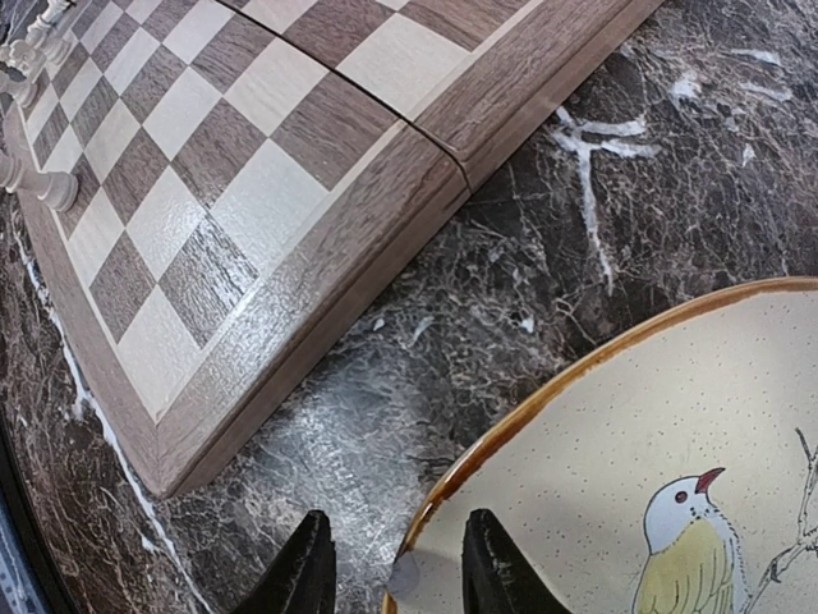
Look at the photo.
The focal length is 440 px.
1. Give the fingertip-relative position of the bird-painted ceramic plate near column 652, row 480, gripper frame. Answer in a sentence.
7 cm right, 0 cm up and 1 cm forward to get there.
